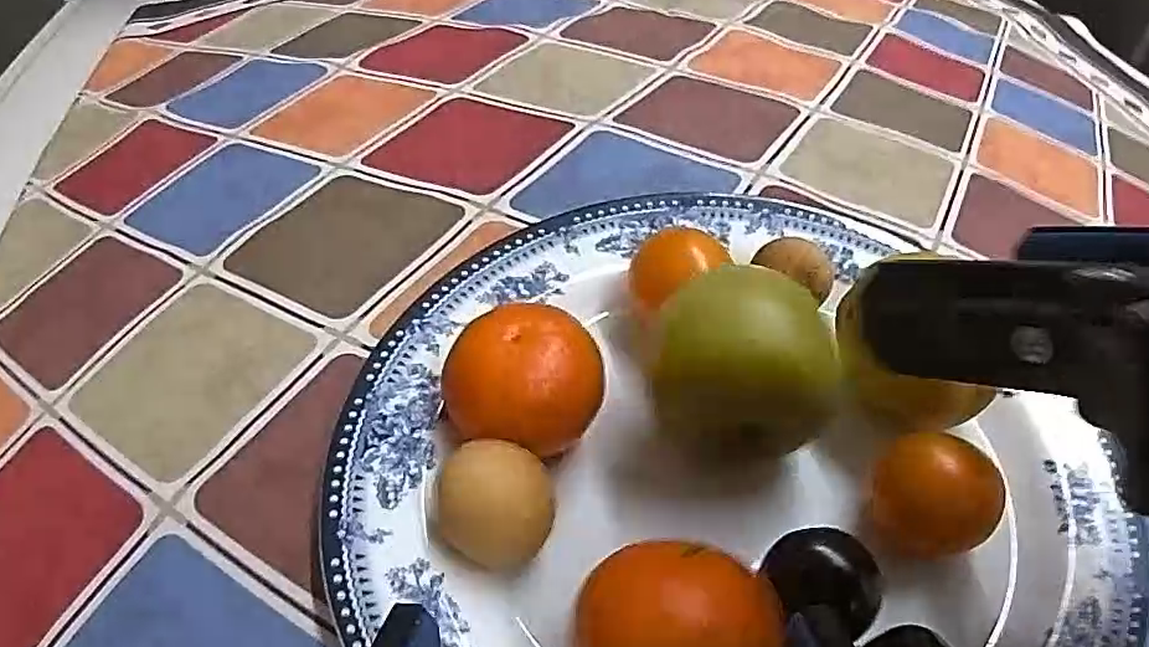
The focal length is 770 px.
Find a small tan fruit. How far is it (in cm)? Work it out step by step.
Pixel: (494, 503)
Endpoints: (437, 473), (549, 534)
Apparent span = √((549 − 437)² + (534 − 473)²) = 128 px
Physical span ≈ 2.8 cm
Distance from the camera = focal length × physical span / apparent span = 770 × 2.8 / 128 = 16.8 cm
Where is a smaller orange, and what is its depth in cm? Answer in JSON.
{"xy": [938, 494], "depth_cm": 16.4}
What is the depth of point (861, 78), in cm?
36.1
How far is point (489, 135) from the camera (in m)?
0.301
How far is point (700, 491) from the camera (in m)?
0.190
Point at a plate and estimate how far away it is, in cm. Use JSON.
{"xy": [398, 453], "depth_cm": 18.5}
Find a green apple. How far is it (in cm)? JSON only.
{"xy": [746, 360], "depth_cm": 15.7}
